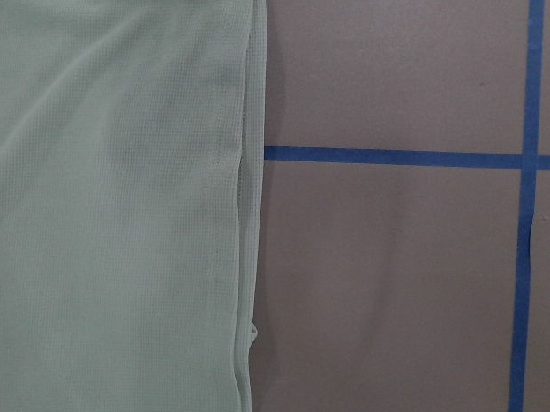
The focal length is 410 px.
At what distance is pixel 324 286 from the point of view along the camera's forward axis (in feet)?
0.926

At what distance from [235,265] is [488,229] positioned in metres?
0.174

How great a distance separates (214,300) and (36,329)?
132mm

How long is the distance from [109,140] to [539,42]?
304 mm

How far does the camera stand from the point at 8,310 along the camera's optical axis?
29.5cm

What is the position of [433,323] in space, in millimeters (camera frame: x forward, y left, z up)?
(277, -108, -80)

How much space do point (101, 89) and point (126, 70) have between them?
23mm

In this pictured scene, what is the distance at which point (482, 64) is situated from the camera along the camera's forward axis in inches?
10.82

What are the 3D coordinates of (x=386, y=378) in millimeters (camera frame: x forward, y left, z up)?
(279, -76, -119)

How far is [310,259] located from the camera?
283mm

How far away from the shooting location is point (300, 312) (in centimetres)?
28.4

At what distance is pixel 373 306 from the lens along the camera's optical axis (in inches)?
11.02

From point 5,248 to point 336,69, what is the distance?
0.878ft

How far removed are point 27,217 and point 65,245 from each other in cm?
3.5

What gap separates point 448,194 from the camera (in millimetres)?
276

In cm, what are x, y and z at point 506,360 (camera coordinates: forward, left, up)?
(27.4, -15.6, -10.4)

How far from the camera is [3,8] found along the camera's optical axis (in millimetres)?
298

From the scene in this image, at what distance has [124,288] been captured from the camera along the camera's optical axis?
28.6 cm
